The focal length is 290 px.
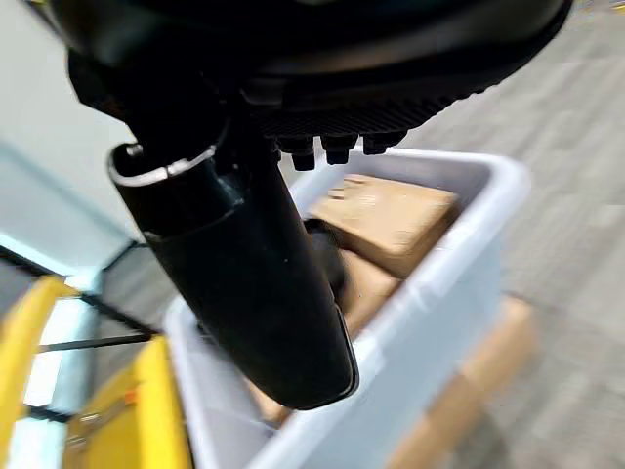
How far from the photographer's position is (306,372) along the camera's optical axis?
76 mm

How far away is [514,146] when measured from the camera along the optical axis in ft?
3.27

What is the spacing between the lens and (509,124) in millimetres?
1076

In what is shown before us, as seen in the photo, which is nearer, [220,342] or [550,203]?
[220,342]

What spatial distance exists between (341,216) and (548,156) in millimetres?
786

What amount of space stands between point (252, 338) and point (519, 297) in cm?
80.2

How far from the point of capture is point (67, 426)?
0.86m

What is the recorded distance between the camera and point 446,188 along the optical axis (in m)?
0.43

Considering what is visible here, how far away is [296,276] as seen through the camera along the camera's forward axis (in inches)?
2.46

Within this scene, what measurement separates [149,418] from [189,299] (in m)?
0.95

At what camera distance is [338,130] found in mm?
61

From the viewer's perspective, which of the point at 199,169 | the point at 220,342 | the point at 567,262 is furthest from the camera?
the point at 567,262

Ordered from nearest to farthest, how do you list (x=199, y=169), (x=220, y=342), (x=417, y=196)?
(x=199, y=169), (x=220, y=342), (x=417, y=196)

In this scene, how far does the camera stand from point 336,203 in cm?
57.9

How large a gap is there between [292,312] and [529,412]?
711 millimetres

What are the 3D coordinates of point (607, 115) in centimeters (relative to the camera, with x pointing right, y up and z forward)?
(91.1, 38.6, 88.3)

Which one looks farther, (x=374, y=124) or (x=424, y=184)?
(x=424, y=184)

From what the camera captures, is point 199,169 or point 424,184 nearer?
point 199,169

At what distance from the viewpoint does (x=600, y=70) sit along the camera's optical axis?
1016mm

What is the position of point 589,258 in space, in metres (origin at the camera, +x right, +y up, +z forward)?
(0.630, -0.036, 0.659)

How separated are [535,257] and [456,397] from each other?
41.6 cm

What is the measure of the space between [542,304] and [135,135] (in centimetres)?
82.6

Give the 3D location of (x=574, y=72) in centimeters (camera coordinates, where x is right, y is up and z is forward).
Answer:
(98.4, 62.9, 107.8)
